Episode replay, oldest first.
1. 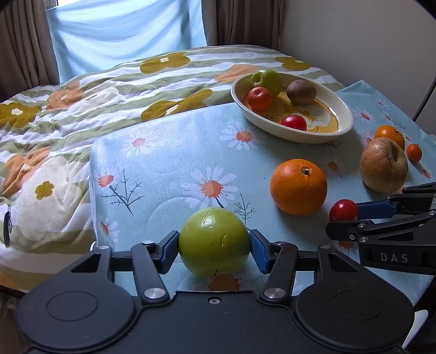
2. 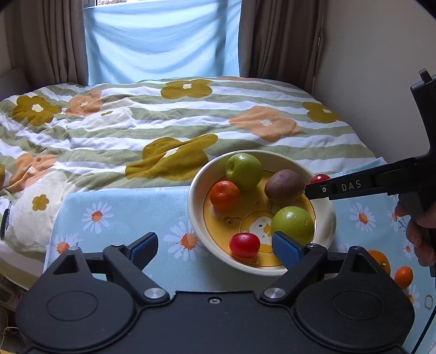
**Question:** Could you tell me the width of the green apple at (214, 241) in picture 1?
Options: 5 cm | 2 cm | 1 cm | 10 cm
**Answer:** 5 cm

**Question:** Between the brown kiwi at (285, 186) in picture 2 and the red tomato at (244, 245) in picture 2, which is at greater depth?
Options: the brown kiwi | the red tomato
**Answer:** the brown kiwi

